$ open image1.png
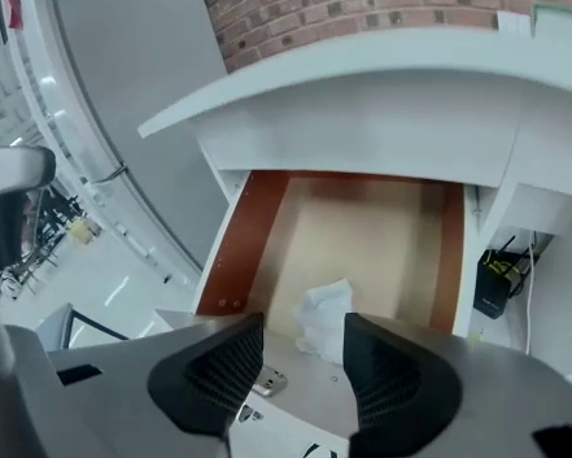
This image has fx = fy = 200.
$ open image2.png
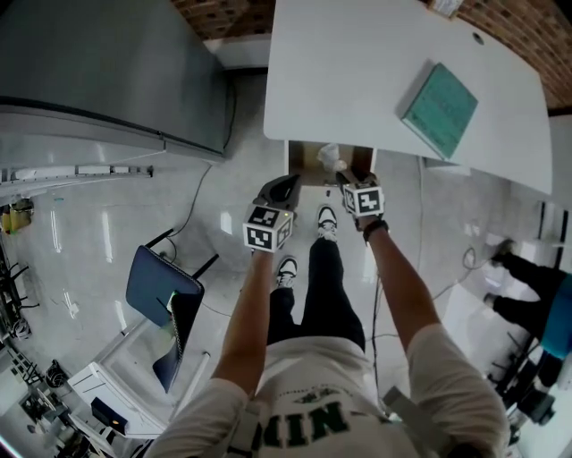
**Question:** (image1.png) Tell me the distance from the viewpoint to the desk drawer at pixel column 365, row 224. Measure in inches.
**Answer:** Looks like 11.1 inches.

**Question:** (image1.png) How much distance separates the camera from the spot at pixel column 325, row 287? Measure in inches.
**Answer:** I'd say 10.5 inches.

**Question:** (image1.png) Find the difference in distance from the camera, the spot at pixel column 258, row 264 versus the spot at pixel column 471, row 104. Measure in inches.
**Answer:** Estimated 11.1 inches.

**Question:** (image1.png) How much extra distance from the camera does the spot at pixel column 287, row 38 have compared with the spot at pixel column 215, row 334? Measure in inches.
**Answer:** About 16.2 inches.

